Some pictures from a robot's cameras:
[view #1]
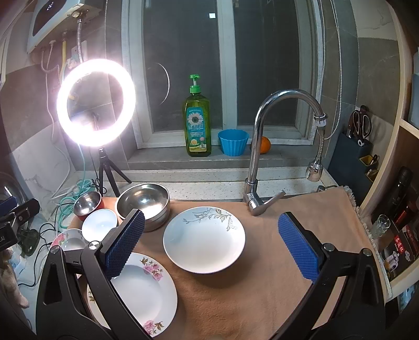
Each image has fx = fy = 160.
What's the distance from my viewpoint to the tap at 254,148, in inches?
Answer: Approximately 14.4 inches.
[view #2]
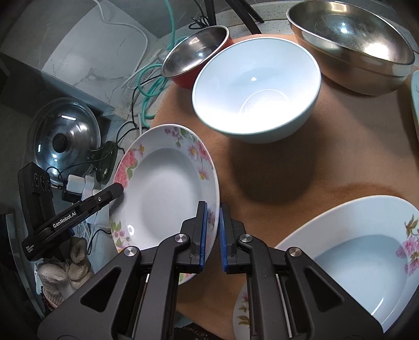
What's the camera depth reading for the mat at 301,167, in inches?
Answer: 5.0 inches.
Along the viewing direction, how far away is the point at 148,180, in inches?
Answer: Its depth is about 7.9 inches.
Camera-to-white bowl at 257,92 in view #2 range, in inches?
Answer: 5.7 inches from the camera.
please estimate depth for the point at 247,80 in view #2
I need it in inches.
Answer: Estimated at 5.6 inches.
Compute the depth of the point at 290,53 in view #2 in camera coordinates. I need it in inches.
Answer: I'd estimate 4.1 inches.
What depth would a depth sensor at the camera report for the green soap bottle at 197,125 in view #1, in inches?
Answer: That's 20.2 inches.
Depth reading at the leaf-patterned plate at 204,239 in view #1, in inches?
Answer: I'd say 13.8 inches.
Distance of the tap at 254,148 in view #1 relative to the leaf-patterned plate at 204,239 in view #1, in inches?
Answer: ~9.6 inches
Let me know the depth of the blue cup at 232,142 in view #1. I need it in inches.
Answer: About 21.0 inches.
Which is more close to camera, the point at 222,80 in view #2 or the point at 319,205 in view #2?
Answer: The point at 319,205 in view #2 sits closer.
